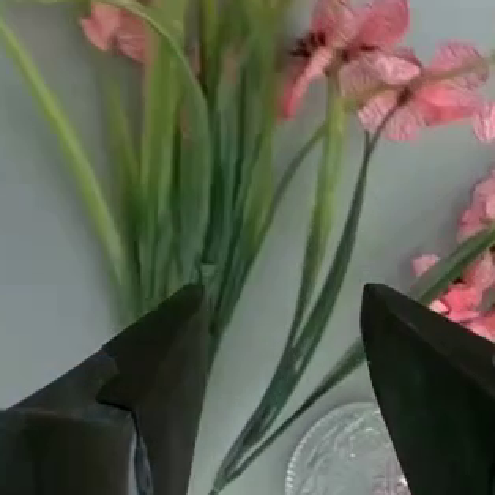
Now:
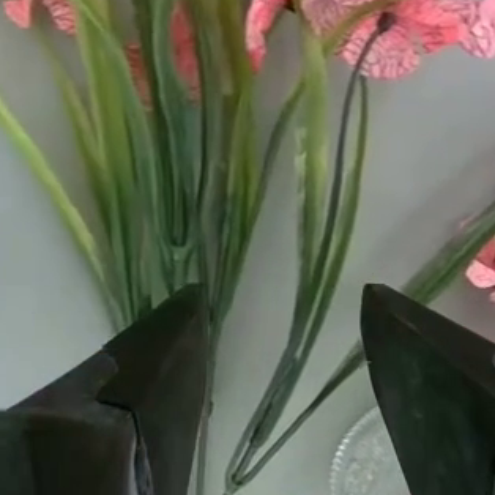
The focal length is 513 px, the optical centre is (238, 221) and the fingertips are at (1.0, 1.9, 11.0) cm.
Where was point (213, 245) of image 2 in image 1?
[222, 265]
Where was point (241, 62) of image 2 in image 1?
[274, 108]
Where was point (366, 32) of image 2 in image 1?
[383, 102]
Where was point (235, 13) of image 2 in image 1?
[279, 67]
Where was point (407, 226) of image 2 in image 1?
[374, 259]
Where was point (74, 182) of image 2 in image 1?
[112, 193]
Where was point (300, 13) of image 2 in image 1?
[334, 77]
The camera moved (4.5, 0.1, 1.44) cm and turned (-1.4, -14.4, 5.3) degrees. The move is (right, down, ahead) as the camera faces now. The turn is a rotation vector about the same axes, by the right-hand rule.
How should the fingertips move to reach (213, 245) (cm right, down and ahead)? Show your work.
Same point in image 1: (222, 265)
Lens distortion: small
Corrected for the turn = (222, 265) rotated by (1.4, 14.4, -5.3) degrees = (356, 249)
Shift in x = 356 - 213 = 143 px
Pixels from centre = 356 - 238 = 118 px
Depth = (focal length * move right - pixels from centre * move ahead) / shift = (513 * 4.5 - 118 * 1.44) / 143 = (2308.5 - 169.92) / 143 = 2138.58 / 143 = 15.0 cm
Right of the camera = (x - centre x) * depth / focal length = (213 - 238) * 15.0 / 513 = -0.7 cm
Down from the camera = (y - centre y) * depth / focal length = (245 - 221) * 15.0 / 513 = 0.7 cm
From the fingertips = (right, down, depth) - fingertips = (-0.7, 0.7, 15.0) - (1.0, 1.9, 11.0) = (-1.7, -1.2, 4.0) cm
Between the fingers? no
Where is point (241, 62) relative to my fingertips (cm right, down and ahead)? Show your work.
Same point in image 1: (274, 108)
Lens distortion: small
Corrected for the turn = (274, 108) rotated by (1.4, 14.4, -5.3) degrees = (397, 80)
Shift in x = 397 - 241 = 156 px
Pixels from centre = 397 - 238 = 159 px
Depth = (focal length * move right - pixels from centre * move ahead) / shift = (513 * 4.5 - 159 * 1.44) / 156 = (2308.5 - 228.96) / 156 = 2079.54 / 156 = 13.3 cm
Right of the camera = (x - centre x) * depth / focal length = (241 - 238) * 13.3 / 513 = 0.1 cm
Down from the camera = (y - centre y) * depth / focal length = (62 - 221) * 13.3 / 513 = -4.1 cm
From the fingertips = (right, down, depth) - fingertips = (0.1, -4.1, 13.3) - (1.0, 1.9, 11.0) = (-0.9, -6.0, 2.3) cm
Between the fingers? no
